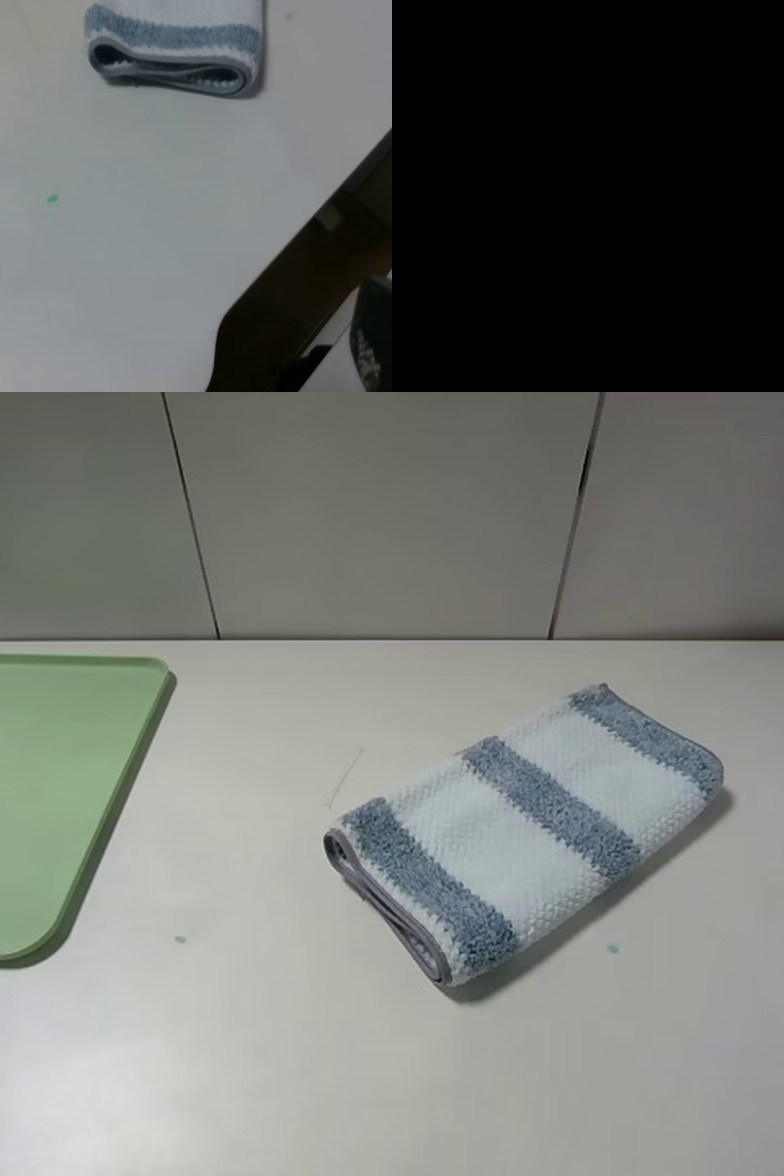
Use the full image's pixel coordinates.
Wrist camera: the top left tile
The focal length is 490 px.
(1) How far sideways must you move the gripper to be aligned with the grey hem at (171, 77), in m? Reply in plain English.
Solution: Relative to the jaws, the side-to-side position of the grey hem at (171, 77) is 0.034 m right.
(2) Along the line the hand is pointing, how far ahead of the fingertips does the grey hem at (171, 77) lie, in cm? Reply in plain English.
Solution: Looking down the gripper's axis, the fingertips are behind the grey hem at (171, 77) by 37.4 cm.
